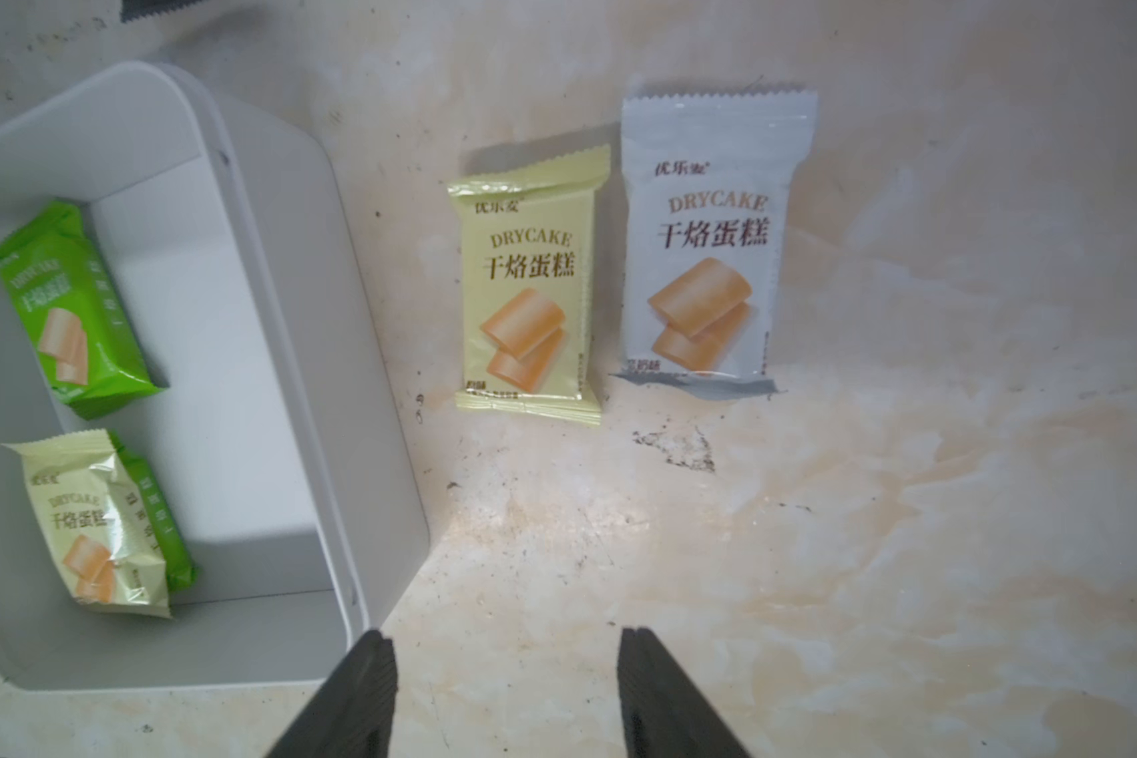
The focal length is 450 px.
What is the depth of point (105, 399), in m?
0.20
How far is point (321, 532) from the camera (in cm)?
13.3
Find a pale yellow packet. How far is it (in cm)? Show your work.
Pixel: (92, 519)
Opposite edges: (47, 547), (146, 509)
Size in pixels = √((146 - 47)² + (547 - 509)²) = 106 px
Physical size ≈ 4.7 cm
Distance = focal length · physical size / size in pixels = 450 · 4.7 / 106 = 20.0 cm
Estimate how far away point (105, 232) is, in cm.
19.6
